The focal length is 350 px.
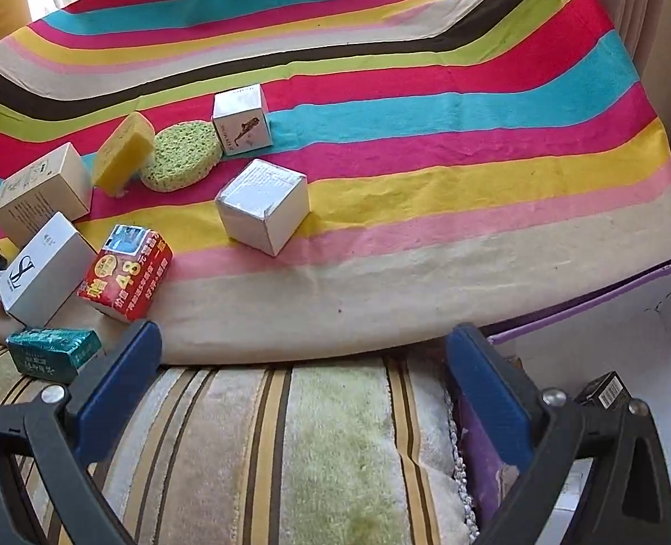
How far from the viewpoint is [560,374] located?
0.25 m

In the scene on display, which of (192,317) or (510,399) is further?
(192,317)

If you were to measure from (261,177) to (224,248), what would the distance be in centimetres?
5.4

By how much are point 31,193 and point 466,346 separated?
0.31m

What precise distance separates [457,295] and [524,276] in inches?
1.92

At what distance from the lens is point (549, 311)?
183 mm

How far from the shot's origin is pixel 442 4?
0.37m

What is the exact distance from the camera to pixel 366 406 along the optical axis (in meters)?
0.16

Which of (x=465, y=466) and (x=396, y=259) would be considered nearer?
(x=465, y=466)

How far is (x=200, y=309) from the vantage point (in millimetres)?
197

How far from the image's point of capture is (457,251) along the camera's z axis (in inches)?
8.23

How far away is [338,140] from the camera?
0.27 metres

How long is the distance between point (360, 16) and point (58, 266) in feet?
1.71

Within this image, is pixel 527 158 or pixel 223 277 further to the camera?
pixel 527 158

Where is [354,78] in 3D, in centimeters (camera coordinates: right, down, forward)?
(2.3, -20.3, 32.4)

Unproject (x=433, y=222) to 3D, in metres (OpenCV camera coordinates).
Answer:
(0.065, -0.032, 0.221)

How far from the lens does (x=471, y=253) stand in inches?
8.16

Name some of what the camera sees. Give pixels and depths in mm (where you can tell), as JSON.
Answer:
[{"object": "teal packet", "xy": [52, 351], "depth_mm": 148}, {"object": "red box", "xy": [124, 273], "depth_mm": 177}, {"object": "green sponge", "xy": [181, 157], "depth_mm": 248}, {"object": "purple open box", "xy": [666, 333]}, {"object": "striped cushion", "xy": [276, 461], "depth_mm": 131}, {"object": "small white box", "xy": [240, 121], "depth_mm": 241}]
